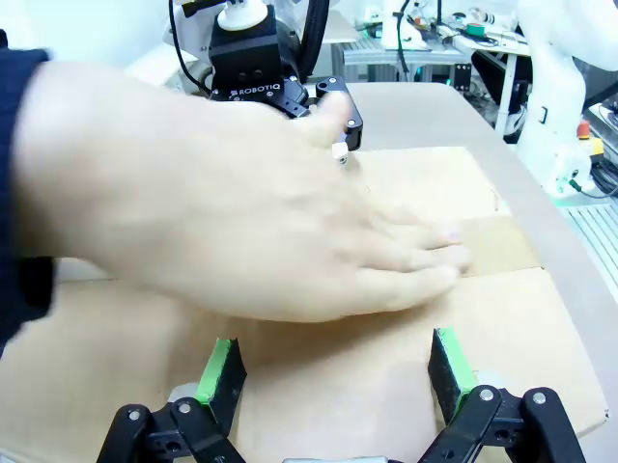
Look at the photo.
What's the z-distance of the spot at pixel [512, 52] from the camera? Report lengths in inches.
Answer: I'd say 52.6 in.
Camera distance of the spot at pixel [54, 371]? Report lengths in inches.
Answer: That's 5.6 in.
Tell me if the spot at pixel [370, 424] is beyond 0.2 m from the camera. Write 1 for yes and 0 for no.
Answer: 0
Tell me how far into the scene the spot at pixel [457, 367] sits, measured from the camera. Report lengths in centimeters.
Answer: 11.2 cm, roughly.
